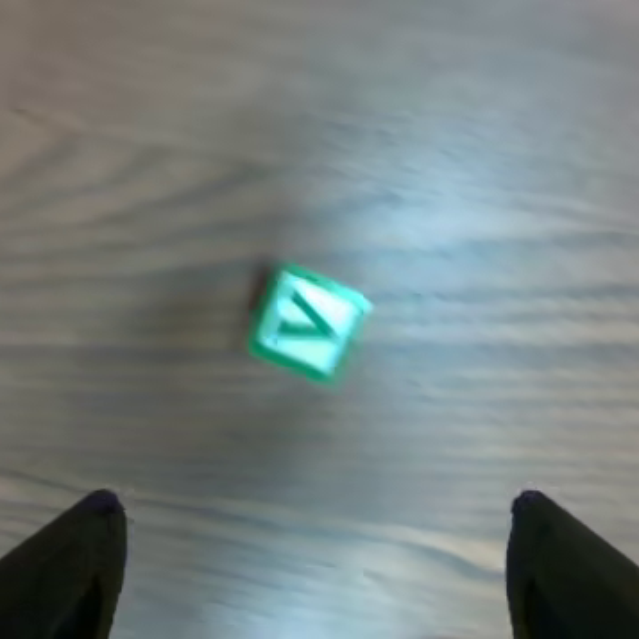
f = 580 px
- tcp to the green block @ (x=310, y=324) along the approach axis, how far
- 8.6 cm
